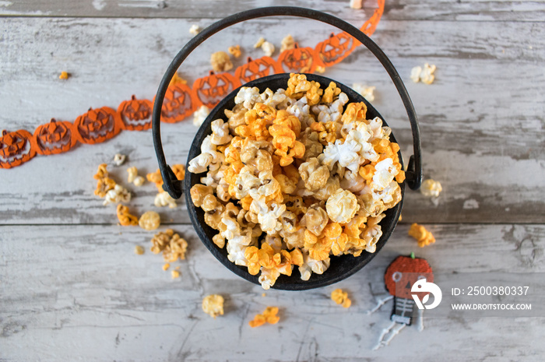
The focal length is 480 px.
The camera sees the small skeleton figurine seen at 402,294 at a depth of 19.3 inches.
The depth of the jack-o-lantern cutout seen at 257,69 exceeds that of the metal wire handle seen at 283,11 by 5.2 inches.
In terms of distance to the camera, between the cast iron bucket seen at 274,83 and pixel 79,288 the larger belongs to pixel 79,288.
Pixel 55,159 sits 20.1 inches from the camera.
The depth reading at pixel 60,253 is 19.8 inches.
